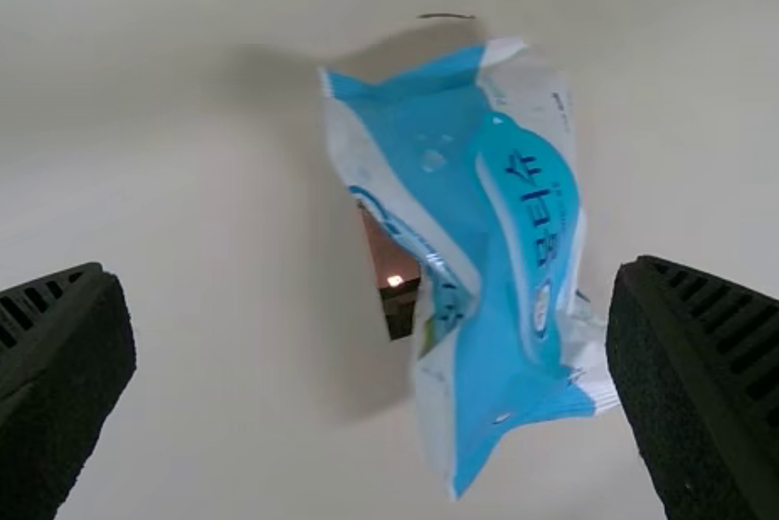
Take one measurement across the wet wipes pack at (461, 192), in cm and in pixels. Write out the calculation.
Real size ≈ 12.5 cm
Endpoints: (438, 59), (505, 433)
Size in the image = sqrt((505 - 438)^2 + (433 - 59)^2) = 380 px
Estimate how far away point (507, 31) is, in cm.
26.6
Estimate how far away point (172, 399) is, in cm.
22.5
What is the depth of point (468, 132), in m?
0.192
